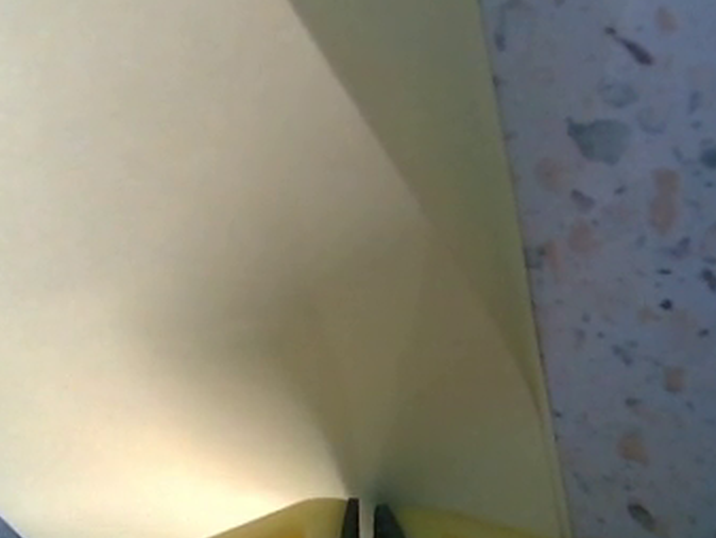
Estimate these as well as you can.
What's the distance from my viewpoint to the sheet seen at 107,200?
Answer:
9.2 centimeters
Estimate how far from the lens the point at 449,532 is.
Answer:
8.0 centimeters
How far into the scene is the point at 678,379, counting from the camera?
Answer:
6.5 centimeters
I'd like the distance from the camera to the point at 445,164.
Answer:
6.9 centimeters
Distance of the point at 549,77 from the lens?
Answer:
6.2 centimeters
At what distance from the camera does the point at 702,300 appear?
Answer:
6.1 centimeters
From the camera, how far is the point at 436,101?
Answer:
6.7 centimeters
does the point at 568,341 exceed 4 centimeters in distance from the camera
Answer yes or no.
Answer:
Yes
